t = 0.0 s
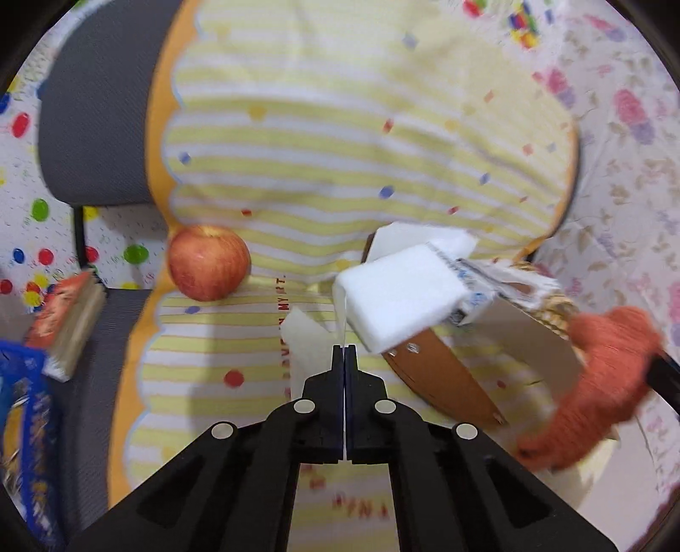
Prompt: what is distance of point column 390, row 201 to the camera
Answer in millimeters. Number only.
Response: 255

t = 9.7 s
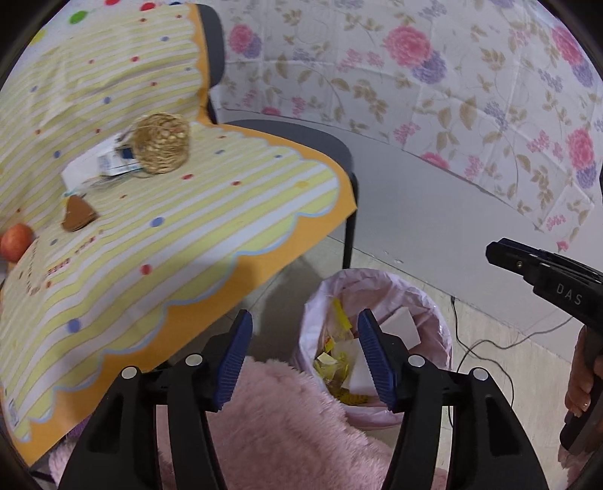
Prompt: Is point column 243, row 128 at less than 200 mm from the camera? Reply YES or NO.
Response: NO

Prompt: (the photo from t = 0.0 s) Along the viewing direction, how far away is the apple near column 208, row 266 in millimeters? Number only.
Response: 200

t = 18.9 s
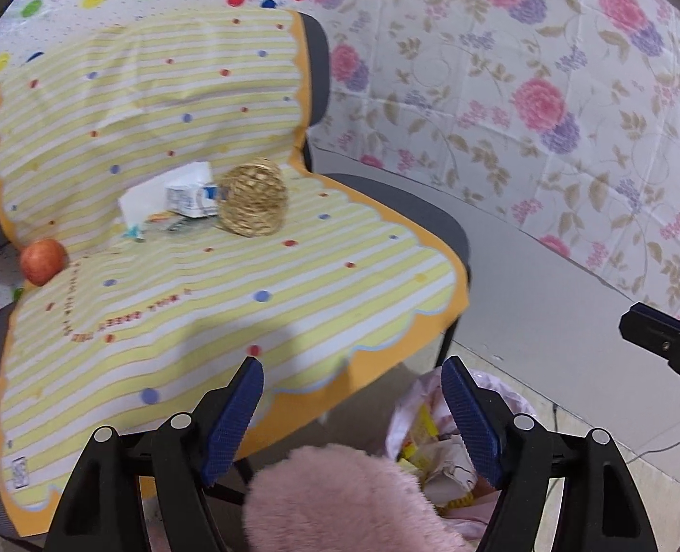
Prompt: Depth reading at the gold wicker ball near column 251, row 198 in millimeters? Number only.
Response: 341

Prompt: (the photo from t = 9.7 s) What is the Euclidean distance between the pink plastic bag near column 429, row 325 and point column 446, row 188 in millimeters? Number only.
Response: 359

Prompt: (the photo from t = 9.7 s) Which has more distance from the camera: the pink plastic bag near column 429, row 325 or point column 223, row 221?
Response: pink plastic bag near column 429, row 325

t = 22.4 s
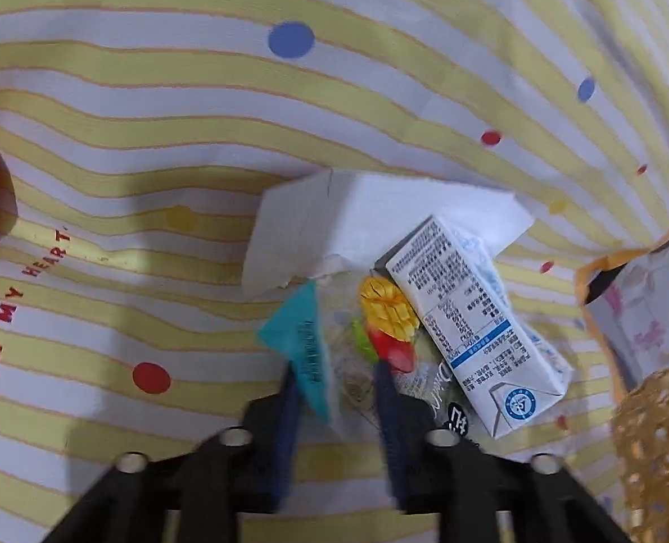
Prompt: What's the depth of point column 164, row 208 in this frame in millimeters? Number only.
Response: 143

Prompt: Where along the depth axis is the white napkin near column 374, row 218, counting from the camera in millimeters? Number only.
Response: 154

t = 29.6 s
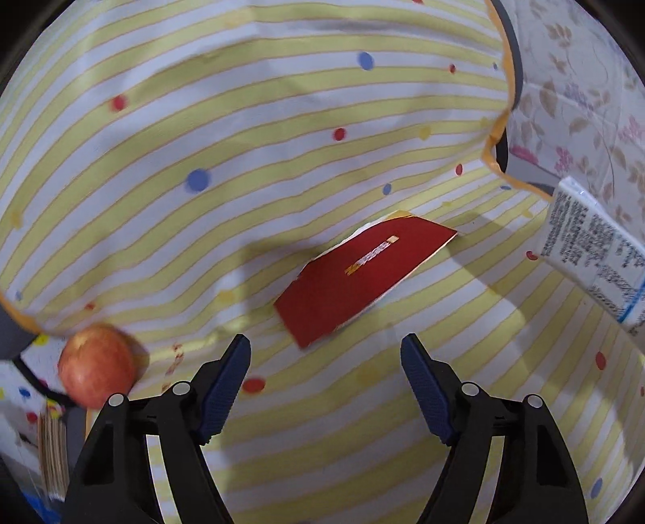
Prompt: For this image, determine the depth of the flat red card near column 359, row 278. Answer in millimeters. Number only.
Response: 180

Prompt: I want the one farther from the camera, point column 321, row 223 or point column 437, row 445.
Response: point column 321, row 223

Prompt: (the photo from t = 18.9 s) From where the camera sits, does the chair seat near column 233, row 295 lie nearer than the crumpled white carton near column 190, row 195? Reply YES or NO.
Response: YES

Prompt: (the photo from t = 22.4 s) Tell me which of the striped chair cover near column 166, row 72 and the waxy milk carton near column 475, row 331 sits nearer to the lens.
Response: striped chair cover

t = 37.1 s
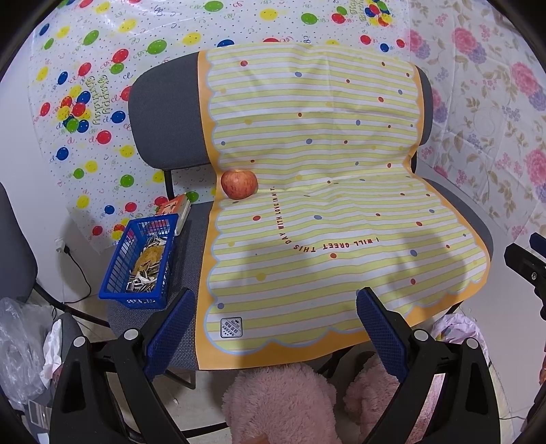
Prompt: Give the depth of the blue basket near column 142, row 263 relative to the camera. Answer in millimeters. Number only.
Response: 303

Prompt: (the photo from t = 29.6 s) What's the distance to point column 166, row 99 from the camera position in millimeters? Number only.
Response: 83

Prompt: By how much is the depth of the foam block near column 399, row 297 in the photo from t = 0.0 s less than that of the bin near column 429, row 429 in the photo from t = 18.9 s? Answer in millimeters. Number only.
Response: 200

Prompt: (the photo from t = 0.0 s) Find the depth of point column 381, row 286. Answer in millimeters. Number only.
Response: 209

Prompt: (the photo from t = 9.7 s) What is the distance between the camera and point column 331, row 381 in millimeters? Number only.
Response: 382

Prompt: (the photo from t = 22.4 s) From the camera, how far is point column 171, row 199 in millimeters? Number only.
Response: 141

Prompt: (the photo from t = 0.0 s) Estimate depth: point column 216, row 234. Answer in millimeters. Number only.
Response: 218

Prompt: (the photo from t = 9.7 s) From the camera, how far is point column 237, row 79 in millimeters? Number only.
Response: 581

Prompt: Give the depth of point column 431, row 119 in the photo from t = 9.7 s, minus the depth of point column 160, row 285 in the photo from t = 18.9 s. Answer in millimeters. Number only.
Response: 154

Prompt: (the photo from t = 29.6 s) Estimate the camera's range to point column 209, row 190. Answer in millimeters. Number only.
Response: 131

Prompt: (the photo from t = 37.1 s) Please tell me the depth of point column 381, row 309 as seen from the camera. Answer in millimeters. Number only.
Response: 85

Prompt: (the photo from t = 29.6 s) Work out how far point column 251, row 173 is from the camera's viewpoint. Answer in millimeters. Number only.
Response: 139

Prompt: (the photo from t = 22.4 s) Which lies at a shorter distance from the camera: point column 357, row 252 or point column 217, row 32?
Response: point column 217, row 32

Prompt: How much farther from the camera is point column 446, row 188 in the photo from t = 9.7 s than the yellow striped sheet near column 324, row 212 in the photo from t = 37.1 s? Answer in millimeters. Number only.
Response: 106

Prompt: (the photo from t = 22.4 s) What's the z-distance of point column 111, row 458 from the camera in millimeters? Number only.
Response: 84

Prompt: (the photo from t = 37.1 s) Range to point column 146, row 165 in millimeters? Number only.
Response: 528

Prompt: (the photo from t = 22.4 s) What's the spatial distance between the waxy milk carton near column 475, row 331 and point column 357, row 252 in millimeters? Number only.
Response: 64

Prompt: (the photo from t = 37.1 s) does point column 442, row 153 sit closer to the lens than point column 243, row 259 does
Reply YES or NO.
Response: NO

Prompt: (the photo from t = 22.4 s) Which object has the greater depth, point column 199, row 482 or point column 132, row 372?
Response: point column 132, row 372

